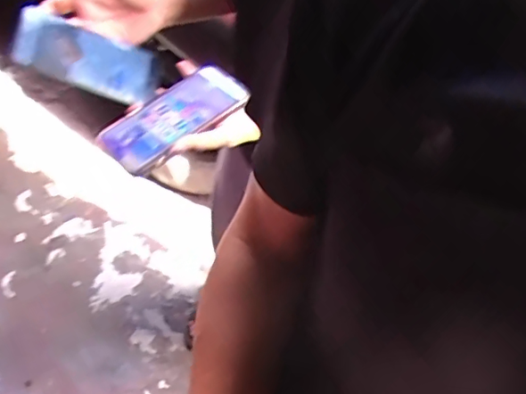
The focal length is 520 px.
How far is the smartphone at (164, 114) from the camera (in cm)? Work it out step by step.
Edges: (113, 158), (232, 77)
True size across the view ≈ 16.3 cm
Size in the image = sqrt((232 - 113)^2 + (158 - 77)^2) = 144 px
Depth = focal length * true size / size in the image = 520 * 16.3 / 144 = 58.9 cm
